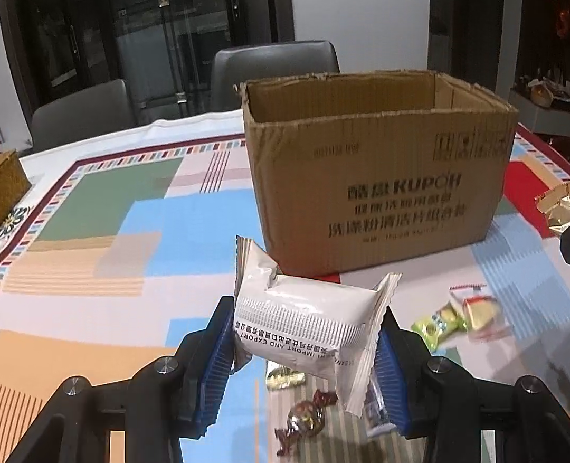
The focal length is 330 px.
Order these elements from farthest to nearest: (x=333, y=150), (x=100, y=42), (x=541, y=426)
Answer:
(x=100, y=42)
(x=333, y=150)
(x=541, y=426)

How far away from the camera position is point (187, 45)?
130.6 centimetres

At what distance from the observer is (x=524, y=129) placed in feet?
1.742

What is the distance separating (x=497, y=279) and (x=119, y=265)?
1.337ft

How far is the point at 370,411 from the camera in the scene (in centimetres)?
19.2

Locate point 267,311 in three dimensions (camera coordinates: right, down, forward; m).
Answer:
(-0.006, 0.025, 0.101)

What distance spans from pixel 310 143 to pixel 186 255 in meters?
0.200

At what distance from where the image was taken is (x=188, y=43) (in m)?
1.300

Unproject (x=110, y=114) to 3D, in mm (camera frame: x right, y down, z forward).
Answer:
(-479, -312, 749)

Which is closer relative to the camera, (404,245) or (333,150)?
(333,150)

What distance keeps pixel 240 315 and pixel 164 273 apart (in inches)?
9.83

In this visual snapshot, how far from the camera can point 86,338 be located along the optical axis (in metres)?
0.265

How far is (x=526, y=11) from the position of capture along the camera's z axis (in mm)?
1454

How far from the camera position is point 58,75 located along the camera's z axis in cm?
153.5

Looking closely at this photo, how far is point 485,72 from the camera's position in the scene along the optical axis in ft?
7.489

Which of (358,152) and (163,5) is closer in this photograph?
(358,152)

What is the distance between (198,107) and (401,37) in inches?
40.81

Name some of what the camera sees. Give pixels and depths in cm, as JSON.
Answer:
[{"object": "patterned tablecloth", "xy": [95, 243], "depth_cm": 37.6}, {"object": "open cardboard box", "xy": [380, 179], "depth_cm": 23.8}, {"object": "white snack packet", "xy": [306, 317], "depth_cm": 9.7}]
